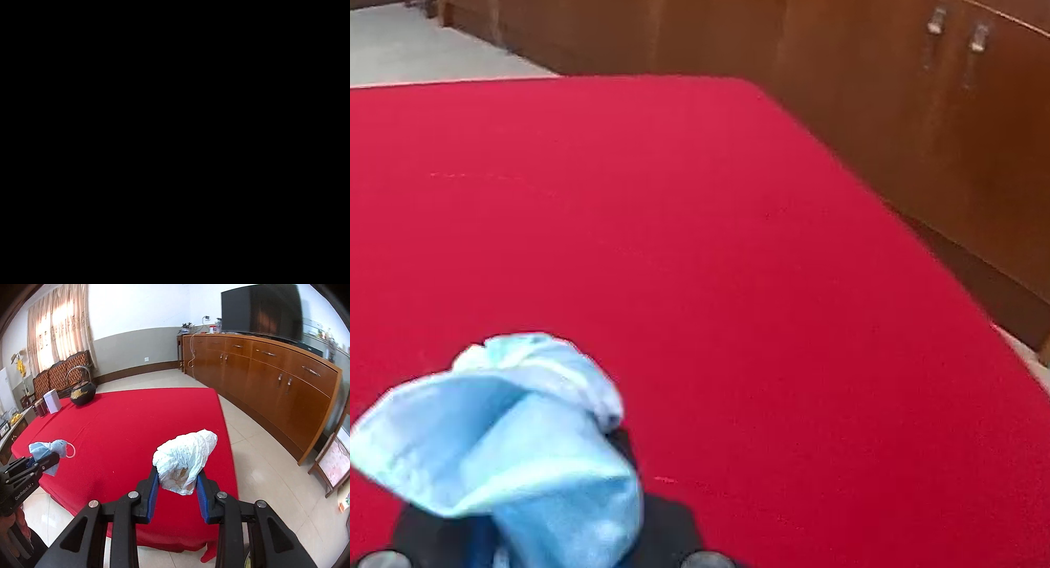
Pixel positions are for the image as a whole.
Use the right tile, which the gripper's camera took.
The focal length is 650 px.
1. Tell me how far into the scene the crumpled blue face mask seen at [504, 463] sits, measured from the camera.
~81 millimetres
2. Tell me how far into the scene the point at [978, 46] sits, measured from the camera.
~1030 millimetres
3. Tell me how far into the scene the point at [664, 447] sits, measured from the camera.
~243 millimetres
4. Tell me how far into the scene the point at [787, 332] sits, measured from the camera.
~313 millimetres
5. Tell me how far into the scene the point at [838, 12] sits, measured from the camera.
~1190 millimetres
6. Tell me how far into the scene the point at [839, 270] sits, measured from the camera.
~369 millimetres
